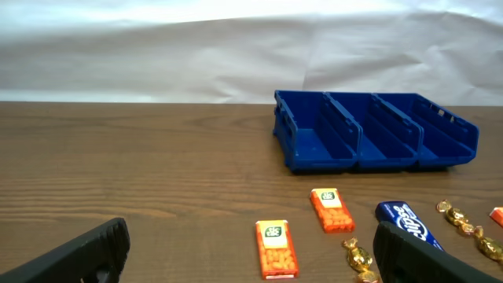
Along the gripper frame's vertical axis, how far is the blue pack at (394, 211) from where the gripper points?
Move 14.0 cm down.

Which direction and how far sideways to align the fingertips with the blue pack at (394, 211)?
From here, 17.0 cm to the right.

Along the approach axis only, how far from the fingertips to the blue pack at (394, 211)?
Estimated 17.9 cm.

